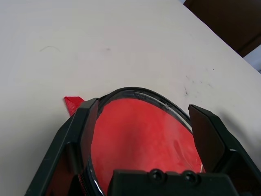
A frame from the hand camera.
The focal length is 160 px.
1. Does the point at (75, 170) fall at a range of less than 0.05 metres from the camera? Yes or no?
no
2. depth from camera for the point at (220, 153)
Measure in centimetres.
8 centimetres
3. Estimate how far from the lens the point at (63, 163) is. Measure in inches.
3 inches
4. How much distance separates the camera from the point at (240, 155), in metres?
0.08 metres
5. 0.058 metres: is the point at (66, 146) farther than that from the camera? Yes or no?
yes
